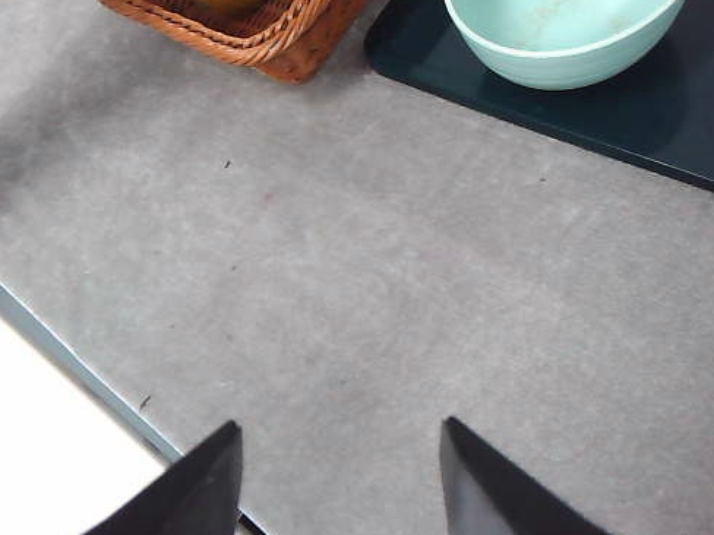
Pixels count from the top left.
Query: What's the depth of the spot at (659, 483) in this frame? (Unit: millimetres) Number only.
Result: 272
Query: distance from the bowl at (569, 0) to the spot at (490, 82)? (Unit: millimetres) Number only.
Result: 61
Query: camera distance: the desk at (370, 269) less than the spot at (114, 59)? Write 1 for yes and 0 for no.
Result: 1
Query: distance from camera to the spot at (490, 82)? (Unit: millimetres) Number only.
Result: 380
